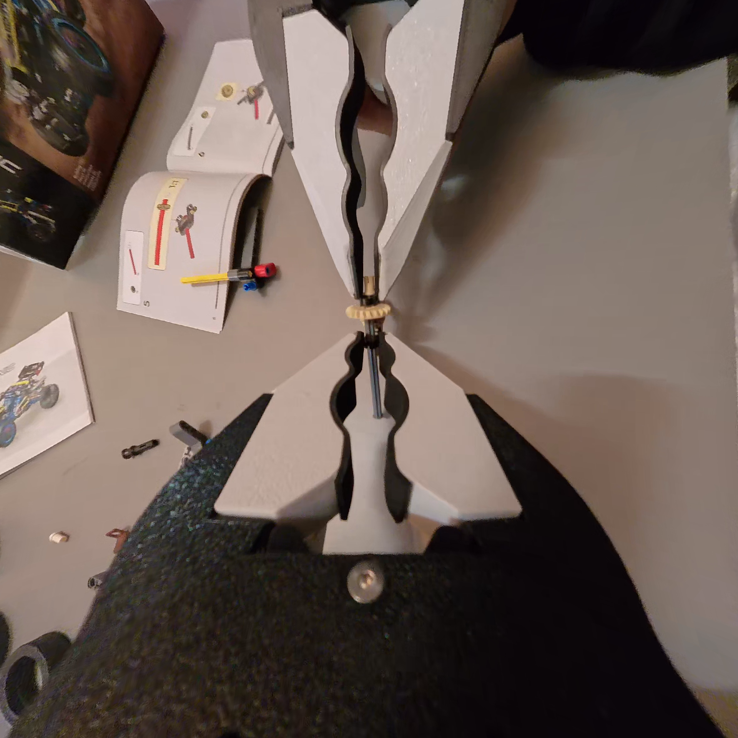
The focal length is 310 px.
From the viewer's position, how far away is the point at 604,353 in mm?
161

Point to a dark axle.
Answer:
[374,383]

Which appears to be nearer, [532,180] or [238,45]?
[532,180]

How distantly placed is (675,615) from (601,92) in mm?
281

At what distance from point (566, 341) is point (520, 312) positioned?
0.091 ft

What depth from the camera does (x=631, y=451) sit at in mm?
150

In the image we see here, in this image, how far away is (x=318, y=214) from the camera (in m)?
0.13

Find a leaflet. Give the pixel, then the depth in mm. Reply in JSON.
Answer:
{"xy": [36, 391], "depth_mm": 250}

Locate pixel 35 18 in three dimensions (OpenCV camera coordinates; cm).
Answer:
(-23.7, -24.9, 22.0)

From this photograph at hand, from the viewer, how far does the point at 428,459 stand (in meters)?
0.08

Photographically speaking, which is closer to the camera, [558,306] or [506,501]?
[506,501]

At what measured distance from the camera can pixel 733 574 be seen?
13.3cm

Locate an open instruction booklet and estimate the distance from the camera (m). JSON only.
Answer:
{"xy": [187, 247], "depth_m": 0.223}

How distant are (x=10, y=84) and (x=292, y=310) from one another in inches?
9.93

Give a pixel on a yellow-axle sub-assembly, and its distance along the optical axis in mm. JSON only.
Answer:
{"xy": [229, 275], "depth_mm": 205}

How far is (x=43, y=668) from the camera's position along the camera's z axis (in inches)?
7.31

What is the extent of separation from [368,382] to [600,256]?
147 millimetres

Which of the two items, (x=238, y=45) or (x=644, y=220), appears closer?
(x=644, y=220)

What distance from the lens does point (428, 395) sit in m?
0.10

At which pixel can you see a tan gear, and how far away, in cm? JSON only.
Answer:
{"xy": [369, 311], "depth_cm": 13.5}

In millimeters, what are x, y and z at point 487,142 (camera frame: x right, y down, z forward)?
(77, -147, 200)

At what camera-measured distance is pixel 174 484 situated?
6.9 cm
